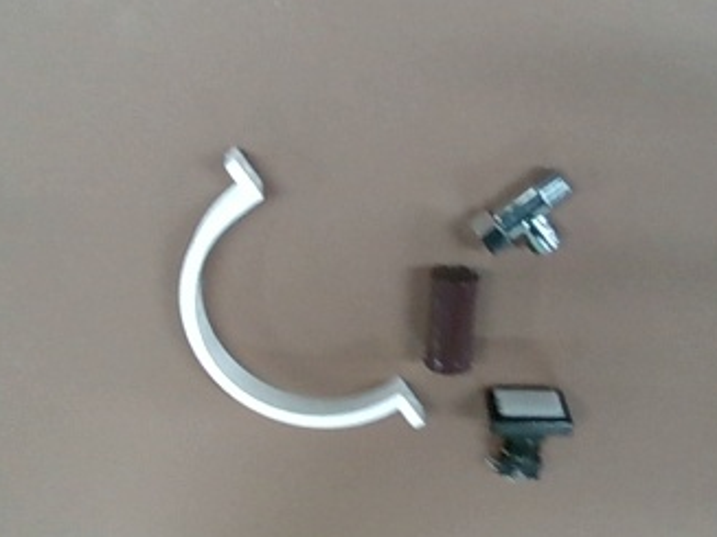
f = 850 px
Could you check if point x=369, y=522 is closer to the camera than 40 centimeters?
No
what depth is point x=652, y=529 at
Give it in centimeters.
Approx. 58.4 centimeters
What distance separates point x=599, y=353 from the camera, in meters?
Approx. 0.535 meters
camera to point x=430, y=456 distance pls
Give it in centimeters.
Approx. 56.1 centimeters
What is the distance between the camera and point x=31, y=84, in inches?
Approx. 18.8 inches
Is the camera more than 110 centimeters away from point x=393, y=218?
No
